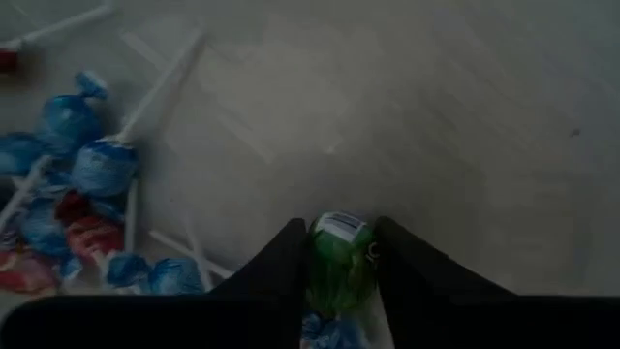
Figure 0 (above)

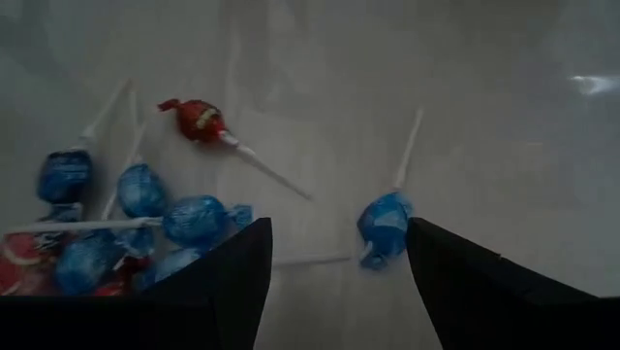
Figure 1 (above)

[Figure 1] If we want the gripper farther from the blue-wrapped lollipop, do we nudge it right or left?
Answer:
Right
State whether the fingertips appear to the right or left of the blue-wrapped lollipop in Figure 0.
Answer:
Right
